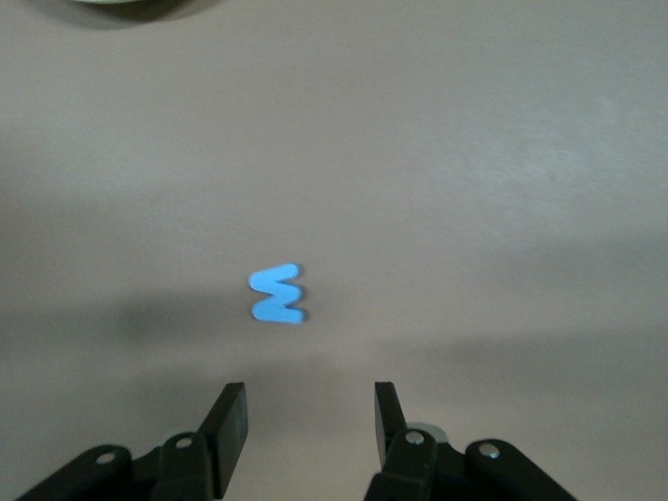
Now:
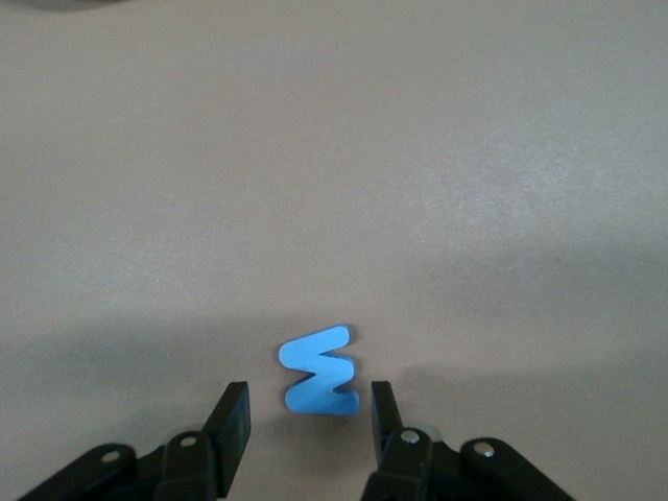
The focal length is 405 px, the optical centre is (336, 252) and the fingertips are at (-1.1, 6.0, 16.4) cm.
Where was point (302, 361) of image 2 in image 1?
[264, 285]
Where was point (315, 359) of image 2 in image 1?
[273, 285]
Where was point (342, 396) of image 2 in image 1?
[291, 310]
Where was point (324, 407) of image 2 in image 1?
[278, 317]
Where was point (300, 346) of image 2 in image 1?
[262, 275]
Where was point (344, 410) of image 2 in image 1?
[292, 320]
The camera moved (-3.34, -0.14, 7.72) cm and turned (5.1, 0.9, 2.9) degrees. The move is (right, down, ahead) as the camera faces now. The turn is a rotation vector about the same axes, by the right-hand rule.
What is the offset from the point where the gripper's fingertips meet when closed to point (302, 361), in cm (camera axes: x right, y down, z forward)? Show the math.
Same point in image 1: (264, 285)
Lens distortion: small
With the camera's turn undone = (264, 285) rotated by (-5.1, -0.9, -2.9) degrees = (259, 326)
Shift in x = 259 - 302 = -43 px
Pixels from centre = 259 - 336 = -77 px
Depth = (focal length · move right - pixels from centre · move ahead) / shift = (405 · (-3.34) - (-77) · 7.72) / (-43) = (-1352.7 - (-594.44)) / (-43) = -758.26 / (-43) = 17.6 cm
Right of the camera = (x - centre x) · depth / focal length = (302 - 336) · 17.6 / 405 = -1.5 cm
Down from the camera = (y - centre y) · depth / focal length = (361 - 252) · 17.6 / 405 = 4.7 cm
From the fingertips = (right, down, depth) - fingertips = (-1.5, 4.7, 17.6) - (-1.1, 6.0, 16.4) = (-0.4, -1.3, 1.2) cm
Between the fingers? maybe
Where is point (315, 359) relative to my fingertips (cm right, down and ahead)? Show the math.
Same point in image 1: (273, 285)
Lens distortion: small
With the camera's turn undone = (273, 285) rotated by (-5.1, -0.9, -2.9) degrees = (268, 325)
Shift in x = 268 - 315 = -47 px
Pixels from centre = 268 - 336 = -68 px
Depth = (focal length · move right - pixels from centre · move ahead) / shift = (405 · (-3.34) - (-68) · 7.72) / (-47) = (-1352.7 - (-524.96)) / (-47) = -827.74 / (-47) = 17.6 cm
Right of the camera = (x - centre x) · depth / focal length = (315 - 336) · 17.6 / 405 = -0.9 cm
Down from the camera = (y - centre y) · depth / focal length = (359 - 252) · 17.6 / 405 = 4.6 cm
From the fingertips = (right, down, depth) - fingertips = (-0.9, 4.6, 17.6) - (-1.1, 6.0, 16.4) = (0.2, -1.4, 1.2) cm
Between the fingers? maybe
